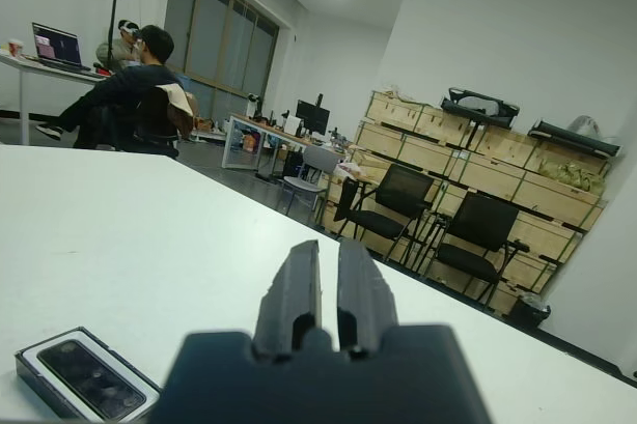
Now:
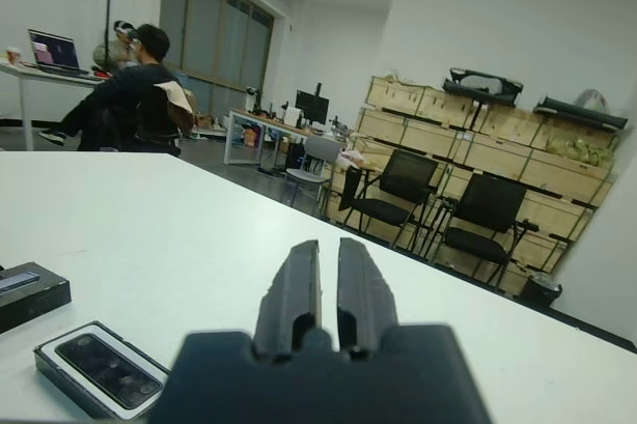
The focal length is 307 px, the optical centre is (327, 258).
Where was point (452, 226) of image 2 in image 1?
[445, 242]
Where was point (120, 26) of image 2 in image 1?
[125, 25]
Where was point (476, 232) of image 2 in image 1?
[468, 250]
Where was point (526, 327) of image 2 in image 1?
[516, 348]
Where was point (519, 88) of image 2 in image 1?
[515, 111]
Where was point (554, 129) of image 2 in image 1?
[547, 152]
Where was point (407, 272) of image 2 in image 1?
[398, 285]
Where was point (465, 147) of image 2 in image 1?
[460, 166]
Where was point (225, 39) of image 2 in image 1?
[230, 46]
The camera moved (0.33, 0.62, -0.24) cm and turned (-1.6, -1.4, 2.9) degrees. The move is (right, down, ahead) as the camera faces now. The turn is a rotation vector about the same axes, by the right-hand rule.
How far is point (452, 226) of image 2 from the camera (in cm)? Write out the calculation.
Same point in image 1: (445, 242)
Lens distortion: small
With the camera's turn undone = (445, 242) rotated by (1.6, 1.4, -2.9) degrees = (453, 227)
Parallax in x = 453 - 452 = 1 px, too small to triangulate
Estimated depth ≈ 260.1 cm
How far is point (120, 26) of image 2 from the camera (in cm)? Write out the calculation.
Same point in image 1: (125, 25)
Lens distortion: small
With the camera's turn undone = (125, 25) rotated by (1.6, 1.4, -2.9) degrees = (120, 26)
Parallax in x = 120 - 120 = 0 px, too small to triangulate
Estimated depth ≈ 309.5 cm
